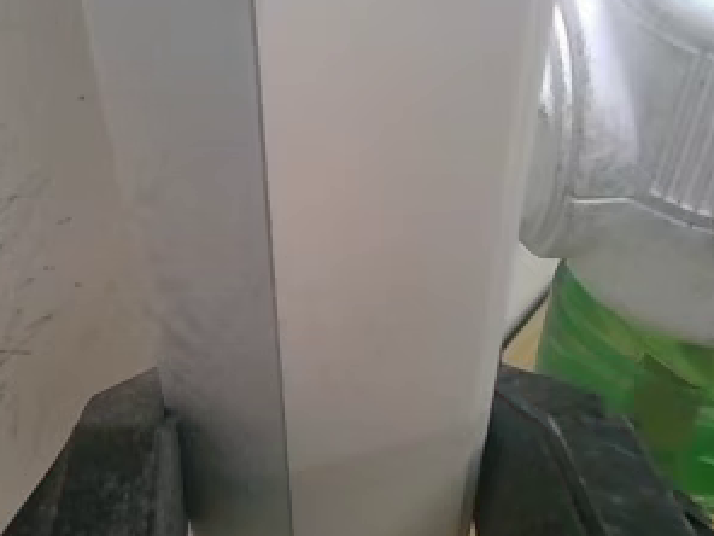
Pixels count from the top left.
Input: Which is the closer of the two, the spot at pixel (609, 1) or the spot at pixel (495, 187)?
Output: spot at pixel (495, 187)
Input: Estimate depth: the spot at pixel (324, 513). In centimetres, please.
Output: 8.3
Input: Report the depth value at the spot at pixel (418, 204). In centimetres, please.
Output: 6.8
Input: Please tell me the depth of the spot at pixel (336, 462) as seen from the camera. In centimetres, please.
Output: 8.0
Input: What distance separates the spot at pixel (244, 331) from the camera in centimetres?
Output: 7.2
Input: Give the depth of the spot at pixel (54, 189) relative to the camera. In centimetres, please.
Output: 14.3
